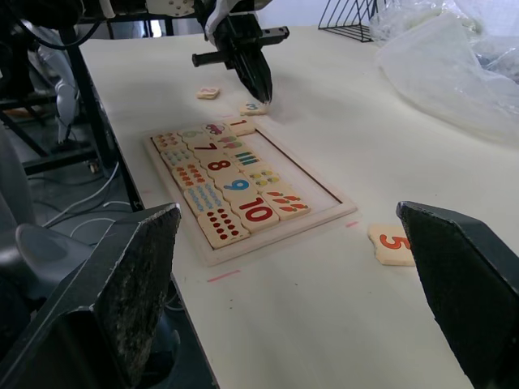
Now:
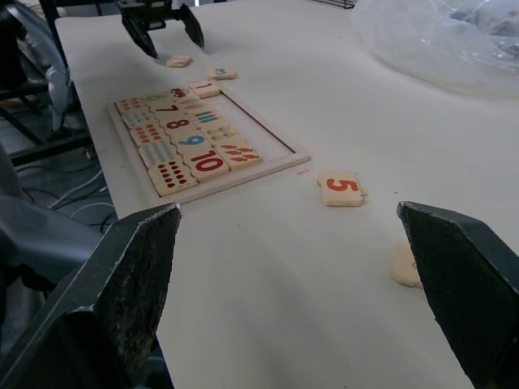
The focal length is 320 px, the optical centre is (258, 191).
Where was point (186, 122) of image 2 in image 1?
[228, 164]
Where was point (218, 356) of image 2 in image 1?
out of view
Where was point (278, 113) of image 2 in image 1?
[317, 157]
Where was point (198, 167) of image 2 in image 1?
[248, 216]
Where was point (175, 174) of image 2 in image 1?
[226, 224]
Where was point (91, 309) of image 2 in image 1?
on the gripper
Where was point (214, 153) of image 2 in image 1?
[261, 201]
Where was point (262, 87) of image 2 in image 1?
[296, 126]
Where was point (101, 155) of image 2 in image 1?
[144, 195]
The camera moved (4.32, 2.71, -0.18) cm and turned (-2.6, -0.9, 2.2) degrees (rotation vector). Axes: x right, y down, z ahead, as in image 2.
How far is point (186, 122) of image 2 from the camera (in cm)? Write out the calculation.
In image 1: (228, 164)
Lens distortion: small
With the camera's turn undone = (228, 164) rotated by (2.6, 0.9, -2.2) degrees = (232, 150)
Parallax in x = 232 - 186 = 46 px
Pixels from centre = 232 - 258 = -26 px
Depth = (focal length * move right - pixels from centre * move ahead) / parallax = (320 * 4.32 - (-26) * (-0.18)) / 46 = (1382.4 - 4.68) / 46 = 1377.72 / 46 = 30.0 cm
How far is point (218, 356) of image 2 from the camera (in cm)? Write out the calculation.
In image 1: out of view, so can't triangulate
Estimated depth: about 14.4 cm
